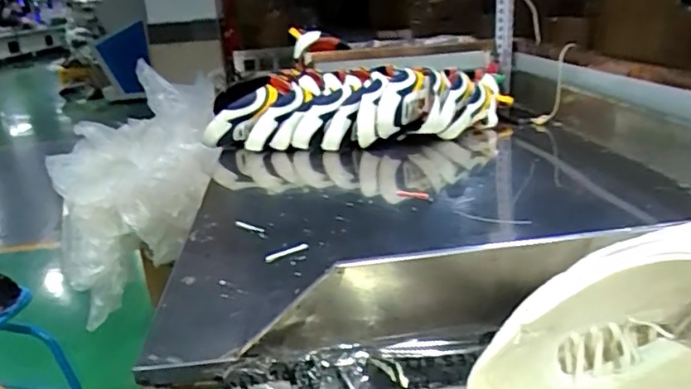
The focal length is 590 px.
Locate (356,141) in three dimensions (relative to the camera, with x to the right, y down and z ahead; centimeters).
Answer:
(2.5, -12.0, 131.3)

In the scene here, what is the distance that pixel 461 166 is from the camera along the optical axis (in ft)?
4.39

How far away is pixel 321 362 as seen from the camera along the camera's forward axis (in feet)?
1.86

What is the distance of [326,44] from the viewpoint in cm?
168.0

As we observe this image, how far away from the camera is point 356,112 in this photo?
49.87 inches

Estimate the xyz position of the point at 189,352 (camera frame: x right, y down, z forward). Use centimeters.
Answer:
(-16.0, 16.2, 60.0)

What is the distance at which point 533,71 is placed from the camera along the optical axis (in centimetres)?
157.7

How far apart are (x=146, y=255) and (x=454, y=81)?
1.10 meters

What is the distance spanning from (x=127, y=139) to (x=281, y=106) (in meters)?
0.75

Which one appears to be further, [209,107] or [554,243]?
[209,107]

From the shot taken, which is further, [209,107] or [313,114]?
[209,107]

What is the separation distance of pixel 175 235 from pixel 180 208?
10.7 cm

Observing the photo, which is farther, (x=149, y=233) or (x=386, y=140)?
(x=149, y=233)

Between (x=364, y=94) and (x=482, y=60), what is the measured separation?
2.214 feet

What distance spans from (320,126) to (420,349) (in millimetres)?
809

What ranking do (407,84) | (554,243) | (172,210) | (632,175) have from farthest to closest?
1. (172,210)
2. (407,84)
3. (632,175)
4. (554,243)

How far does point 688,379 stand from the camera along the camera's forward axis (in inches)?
18.24

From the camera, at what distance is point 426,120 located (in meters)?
1.35

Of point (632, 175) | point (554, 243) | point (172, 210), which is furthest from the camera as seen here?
point (172, 210)

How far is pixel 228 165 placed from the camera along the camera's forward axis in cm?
139.2

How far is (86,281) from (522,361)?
5.373 ft

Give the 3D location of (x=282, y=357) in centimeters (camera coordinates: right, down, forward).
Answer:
(-6.1, 16.0, 57.1)

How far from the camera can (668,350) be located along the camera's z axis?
48.0 centimetres
